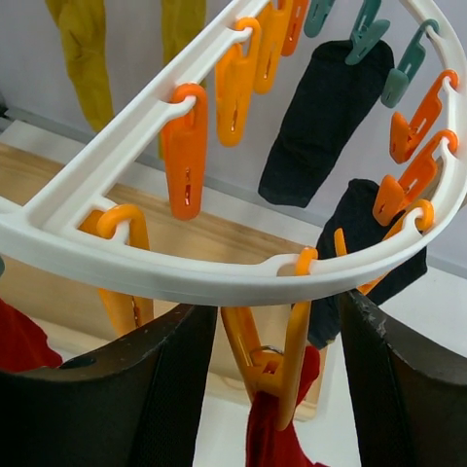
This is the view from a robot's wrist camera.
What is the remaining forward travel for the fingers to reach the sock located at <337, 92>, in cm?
approximately 27.8 cm
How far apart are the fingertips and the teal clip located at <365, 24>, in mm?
approximately 271 mm
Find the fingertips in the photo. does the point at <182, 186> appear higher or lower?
higher
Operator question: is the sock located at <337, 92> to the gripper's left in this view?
nope
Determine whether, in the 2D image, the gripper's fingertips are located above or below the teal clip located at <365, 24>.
below
